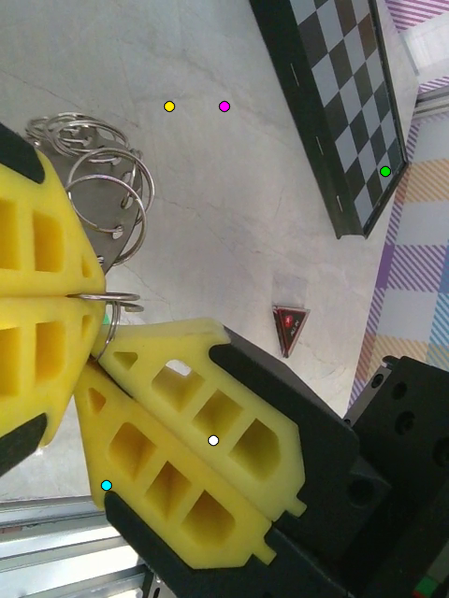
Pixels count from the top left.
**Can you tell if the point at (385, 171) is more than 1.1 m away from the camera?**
no

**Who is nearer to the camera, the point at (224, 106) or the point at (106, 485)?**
point at (106, 485)

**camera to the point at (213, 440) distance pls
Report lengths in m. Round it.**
0.08

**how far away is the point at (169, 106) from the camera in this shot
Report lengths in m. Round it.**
0.30

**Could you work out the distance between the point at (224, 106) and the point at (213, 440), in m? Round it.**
0.33

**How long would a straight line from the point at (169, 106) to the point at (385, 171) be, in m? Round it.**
0.34

